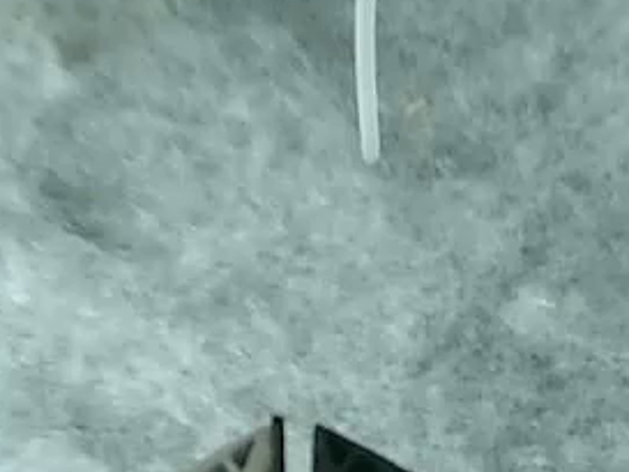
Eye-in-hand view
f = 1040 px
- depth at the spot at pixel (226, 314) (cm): 19.3
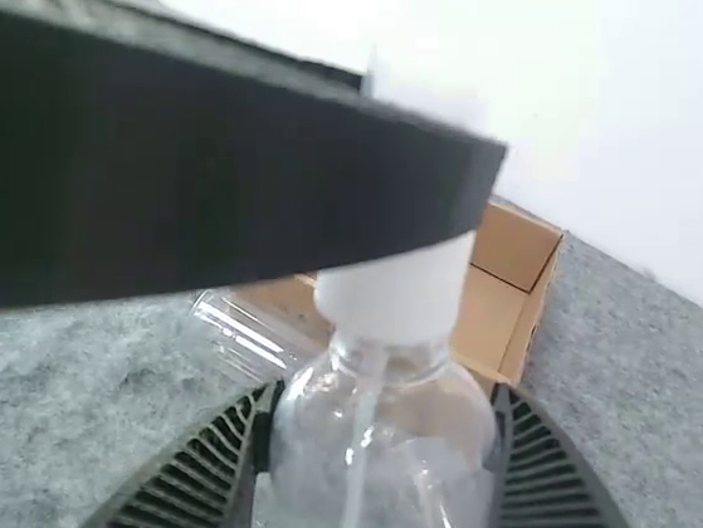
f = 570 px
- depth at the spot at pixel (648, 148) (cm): 44.7
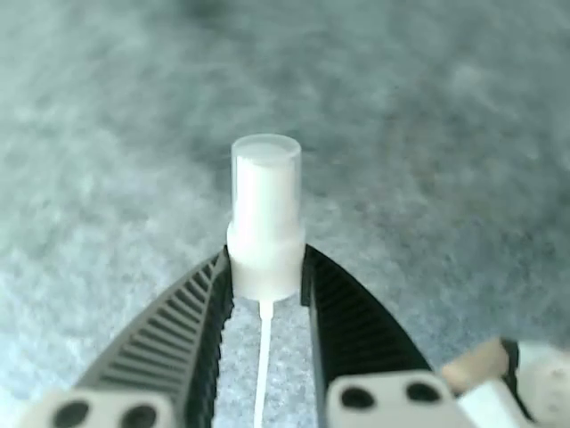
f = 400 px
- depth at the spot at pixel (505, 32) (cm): 12.8
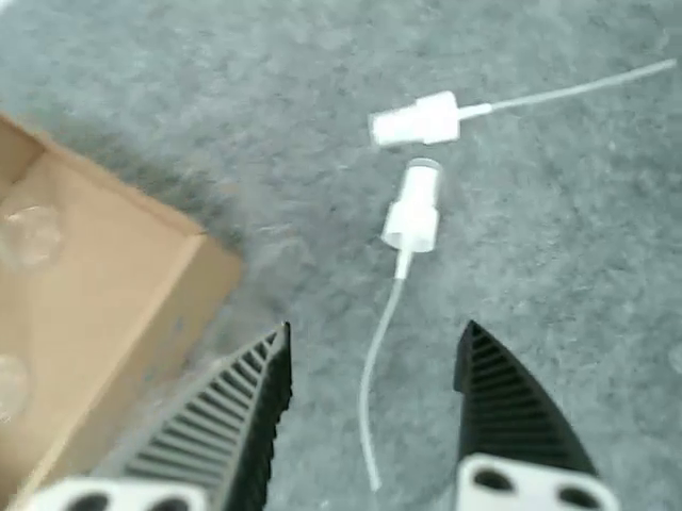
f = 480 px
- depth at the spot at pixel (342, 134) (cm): 27.2
